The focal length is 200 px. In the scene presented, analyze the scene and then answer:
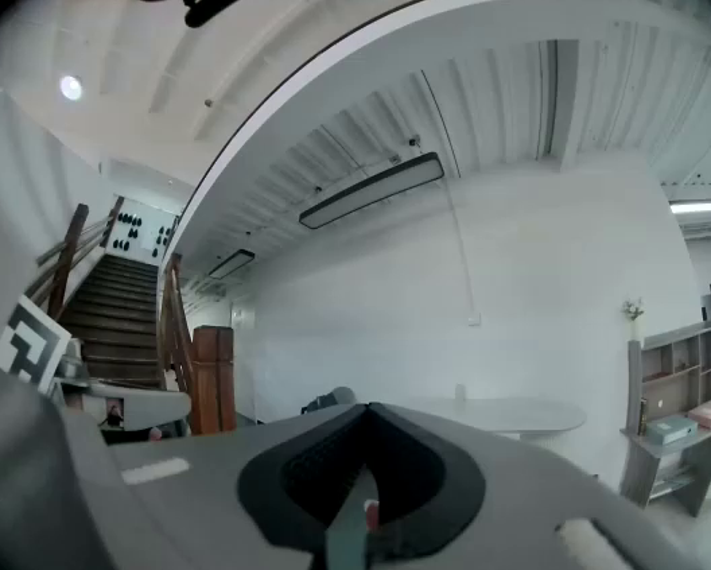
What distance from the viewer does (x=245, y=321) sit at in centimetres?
320.0

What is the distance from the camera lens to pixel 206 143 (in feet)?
6.232

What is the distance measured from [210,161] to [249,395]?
11.167 feet

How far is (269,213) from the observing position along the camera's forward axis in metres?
2.065

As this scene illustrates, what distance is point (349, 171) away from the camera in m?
1.594

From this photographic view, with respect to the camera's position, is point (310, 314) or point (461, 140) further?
point (310, 314)

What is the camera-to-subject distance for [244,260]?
2.387 metres

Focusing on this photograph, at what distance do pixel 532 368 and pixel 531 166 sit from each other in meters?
1.567

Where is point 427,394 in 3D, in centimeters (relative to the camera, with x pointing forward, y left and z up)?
(134.0, -54.0, -81.8)

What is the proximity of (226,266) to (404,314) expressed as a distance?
2356 mm

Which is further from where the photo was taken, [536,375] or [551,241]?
[551,241]

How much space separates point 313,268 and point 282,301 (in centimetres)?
67.5

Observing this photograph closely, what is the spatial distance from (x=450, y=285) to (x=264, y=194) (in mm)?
1819

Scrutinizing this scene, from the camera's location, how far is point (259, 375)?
267.6 centimetres

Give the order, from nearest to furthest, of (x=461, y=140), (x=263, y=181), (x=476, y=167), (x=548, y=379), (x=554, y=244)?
(x=548, y=379) < (x=554, y=244) < (x=461, y=140) < (x=476, y=167) < (x=263, y=181)

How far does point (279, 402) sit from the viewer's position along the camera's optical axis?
2.310 metres

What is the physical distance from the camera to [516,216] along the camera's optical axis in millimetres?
1242

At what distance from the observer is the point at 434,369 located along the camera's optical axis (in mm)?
1359

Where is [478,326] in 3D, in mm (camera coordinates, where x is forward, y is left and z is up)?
(1254, -860, -280)

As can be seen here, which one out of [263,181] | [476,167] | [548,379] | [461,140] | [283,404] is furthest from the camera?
[283,404]

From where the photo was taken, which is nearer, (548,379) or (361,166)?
(548,379)

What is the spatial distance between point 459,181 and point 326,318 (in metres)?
1.832

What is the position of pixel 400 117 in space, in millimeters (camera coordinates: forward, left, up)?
(1121, -274, 1095)
